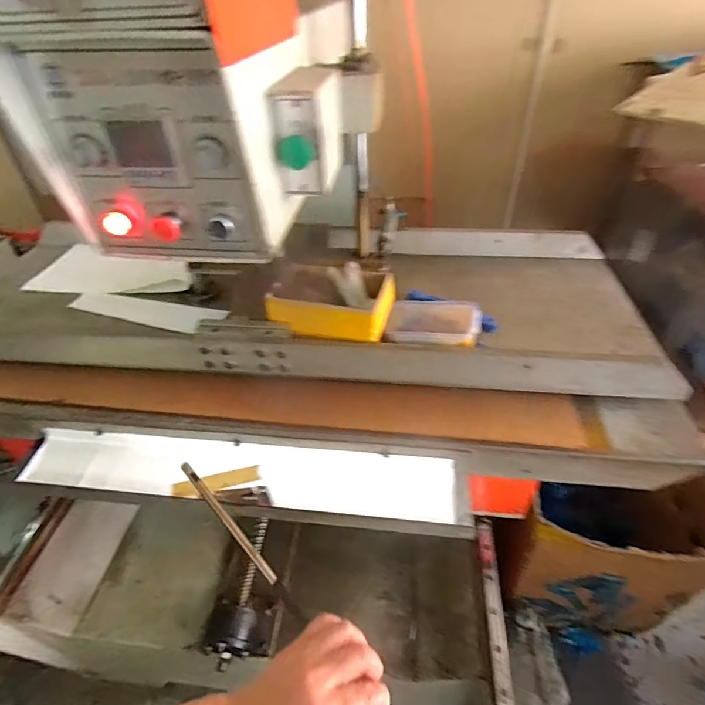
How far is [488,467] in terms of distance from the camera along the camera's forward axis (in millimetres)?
744

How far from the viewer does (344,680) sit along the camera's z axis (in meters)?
0.340

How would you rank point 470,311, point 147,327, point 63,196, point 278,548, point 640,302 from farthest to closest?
point 640,302 > point 147,327 > point 278,548 > point 470,311 > point 63,196

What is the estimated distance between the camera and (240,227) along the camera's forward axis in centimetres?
53.8

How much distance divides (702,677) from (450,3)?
7.525ft

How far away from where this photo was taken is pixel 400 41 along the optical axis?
1610 mm

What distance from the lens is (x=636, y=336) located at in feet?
2.894

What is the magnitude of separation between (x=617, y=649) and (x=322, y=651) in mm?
1335

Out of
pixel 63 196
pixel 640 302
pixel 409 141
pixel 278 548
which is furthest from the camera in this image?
pixel 409 141

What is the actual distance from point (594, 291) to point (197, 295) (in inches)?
37.37

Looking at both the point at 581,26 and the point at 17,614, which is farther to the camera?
the point at 581,26

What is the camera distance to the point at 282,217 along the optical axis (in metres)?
0.610

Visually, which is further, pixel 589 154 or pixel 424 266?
pixel 589 154

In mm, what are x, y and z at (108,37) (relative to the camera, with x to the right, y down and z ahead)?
(-223, -288, 393)

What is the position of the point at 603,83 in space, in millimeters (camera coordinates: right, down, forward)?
(1005, -1075, 1718)

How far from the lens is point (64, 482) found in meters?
0.802

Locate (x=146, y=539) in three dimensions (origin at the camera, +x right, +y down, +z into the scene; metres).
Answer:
(-0.514, 0.466, 1.072)

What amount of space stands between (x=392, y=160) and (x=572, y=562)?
1628 mm

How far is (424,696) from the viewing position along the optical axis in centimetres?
109.3

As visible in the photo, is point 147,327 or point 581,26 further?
point 581,26

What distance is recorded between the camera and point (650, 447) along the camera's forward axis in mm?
732

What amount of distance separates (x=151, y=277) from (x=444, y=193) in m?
1.370

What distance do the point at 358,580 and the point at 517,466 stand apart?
0.452 m
